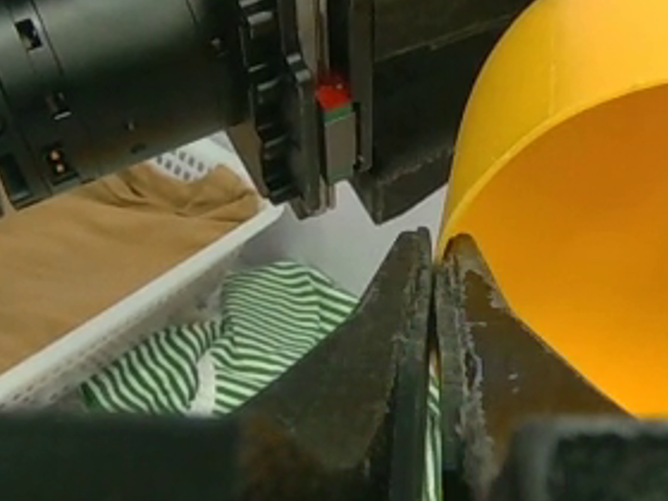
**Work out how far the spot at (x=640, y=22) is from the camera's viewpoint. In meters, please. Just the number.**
0.14

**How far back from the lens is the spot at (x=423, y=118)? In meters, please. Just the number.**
0.20

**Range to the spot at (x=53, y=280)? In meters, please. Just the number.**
0.71

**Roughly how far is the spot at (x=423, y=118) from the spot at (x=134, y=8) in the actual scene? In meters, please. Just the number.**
0.06

